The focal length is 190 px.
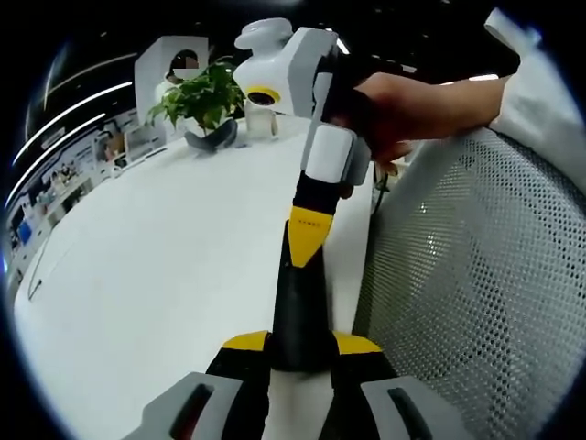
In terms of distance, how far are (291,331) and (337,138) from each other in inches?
4.68

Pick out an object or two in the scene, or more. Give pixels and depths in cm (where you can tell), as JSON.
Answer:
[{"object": "black remote control", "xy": [295, 302], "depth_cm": 12.7}, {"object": "potted plant", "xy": [203, 96], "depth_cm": 42.3}, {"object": "white sleeve", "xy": [540, 102]}, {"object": "grey mesh chair", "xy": [475, 275]}, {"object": "white table", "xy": [164, 258], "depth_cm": 18.4}]

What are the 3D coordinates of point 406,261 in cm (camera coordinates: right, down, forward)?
(8.5, 2.2, 14.4)

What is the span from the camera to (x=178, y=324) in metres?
0.126

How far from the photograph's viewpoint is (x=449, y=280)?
96 mm

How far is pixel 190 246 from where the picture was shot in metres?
0.200

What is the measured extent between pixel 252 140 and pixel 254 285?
53.8 centimetres

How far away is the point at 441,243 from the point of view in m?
0.114

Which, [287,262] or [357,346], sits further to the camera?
[287,262]

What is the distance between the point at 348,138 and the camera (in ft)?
0.318

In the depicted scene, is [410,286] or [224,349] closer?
[224,349]

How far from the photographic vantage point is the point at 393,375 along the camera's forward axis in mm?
60

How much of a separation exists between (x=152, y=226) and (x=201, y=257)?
0.134m

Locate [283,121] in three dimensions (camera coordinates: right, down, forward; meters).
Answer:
(-0.113, -0.640, 0.951)

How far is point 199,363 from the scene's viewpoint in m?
0.104

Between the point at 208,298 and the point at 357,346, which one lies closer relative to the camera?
the point at 357,346

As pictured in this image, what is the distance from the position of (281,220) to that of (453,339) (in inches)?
8.31

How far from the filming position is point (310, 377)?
10.4cm
